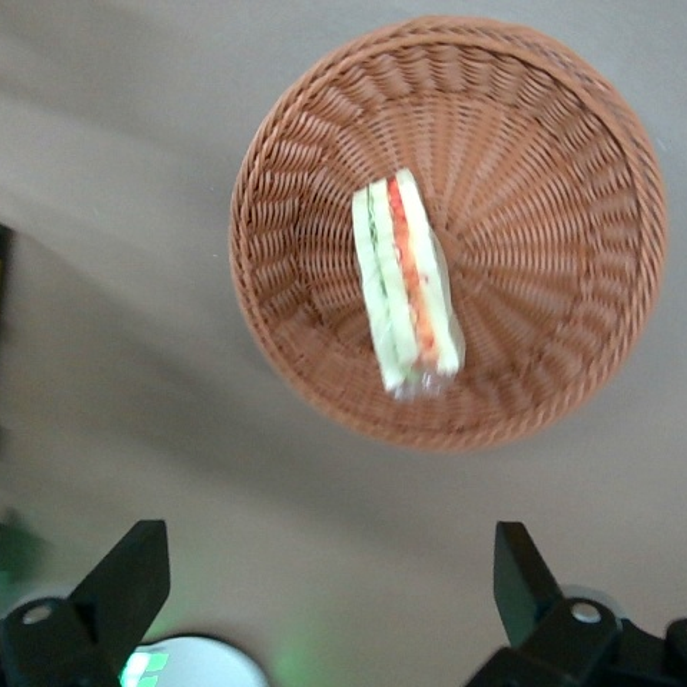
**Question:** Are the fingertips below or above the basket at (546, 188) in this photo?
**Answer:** below

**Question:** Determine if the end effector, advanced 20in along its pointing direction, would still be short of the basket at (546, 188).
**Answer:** no

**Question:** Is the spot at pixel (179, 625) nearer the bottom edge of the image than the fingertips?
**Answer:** yes

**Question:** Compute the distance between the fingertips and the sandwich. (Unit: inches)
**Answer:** 8

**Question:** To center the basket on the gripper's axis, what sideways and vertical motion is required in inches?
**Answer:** 5 right; 5 up

